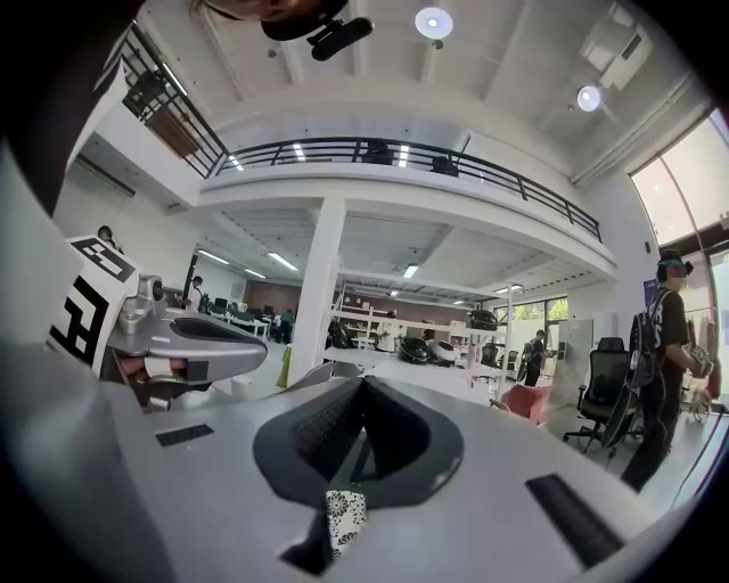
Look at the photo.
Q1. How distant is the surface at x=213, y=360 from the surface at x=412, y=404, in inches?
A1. Roughly 5.1 inches

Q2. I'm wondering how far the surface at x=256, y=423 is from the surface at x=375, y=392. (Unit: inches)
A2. Roughly 2.6 inches

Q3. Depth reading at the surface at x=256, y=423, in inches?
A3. Roughly 2.0 inches

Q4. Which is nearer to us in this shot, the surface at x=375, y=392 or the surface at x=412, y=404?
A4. The surface at x=412, y=404

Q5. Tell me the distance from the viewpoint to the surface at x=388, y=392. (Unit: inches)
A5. Roughly 3.5 inches

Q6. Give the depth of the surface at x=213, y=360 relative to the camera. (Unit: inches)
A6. Roughly 3.6 inches

